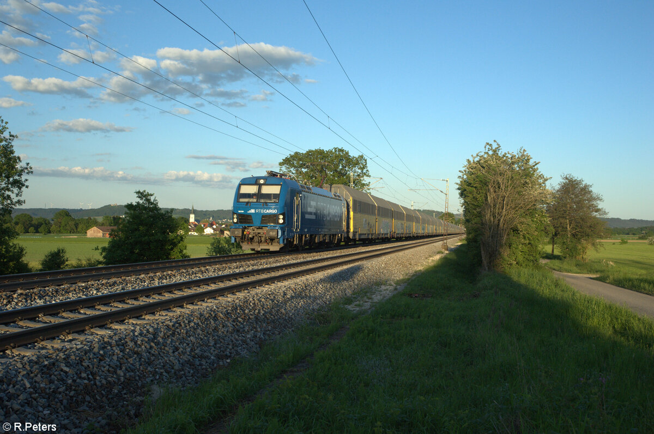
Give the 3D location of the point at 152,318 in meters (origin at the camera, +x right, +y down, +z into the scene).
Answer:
(-3.01, 1.75, 6.96)

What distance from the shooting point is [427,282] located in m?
14.9

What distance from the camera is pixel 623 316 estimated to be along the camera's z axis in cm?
909

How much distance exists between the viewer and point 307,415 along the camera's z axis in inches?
160

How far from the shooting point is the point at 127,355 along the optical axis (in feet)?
17.4

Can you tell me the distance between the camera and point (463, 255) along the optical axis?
3291cm

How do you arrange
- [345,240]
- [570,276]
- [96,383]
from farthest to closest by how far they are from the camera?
1. [345,240]
2. [570,276]
3. [96,383]

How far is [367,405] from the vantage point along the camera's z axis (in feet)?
14.1

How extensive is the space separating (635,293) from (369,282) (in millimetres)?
11622

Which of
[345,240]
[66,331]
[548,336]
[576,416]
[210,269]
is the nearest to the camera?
[576,416]

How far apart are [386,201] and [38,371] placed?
41.4m

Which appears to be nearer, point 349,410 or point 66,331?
point 349,410

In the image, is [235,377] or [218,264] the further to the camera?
[218,264]

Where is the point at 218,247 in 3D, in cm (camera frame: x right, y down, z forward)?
(-781, 220, 2905)

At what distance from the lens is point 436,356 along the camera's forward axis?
6.11 metres

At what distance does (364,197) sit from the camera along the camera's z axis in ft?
119

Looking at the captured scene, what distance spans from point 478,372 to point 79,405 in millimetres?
4766

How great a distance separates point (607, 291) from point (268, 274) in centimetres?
1448

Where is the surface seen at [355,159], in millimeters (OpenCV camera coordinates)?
(4473, -8946, 62906)

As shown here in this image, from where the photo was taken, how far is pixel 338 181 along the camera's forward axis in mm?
58969

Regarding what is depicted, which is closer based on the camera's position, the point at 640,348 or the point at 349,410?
the point at 349,410

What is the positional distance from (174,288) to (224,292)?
1.20 meters

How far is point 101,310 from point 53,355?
2.74 m
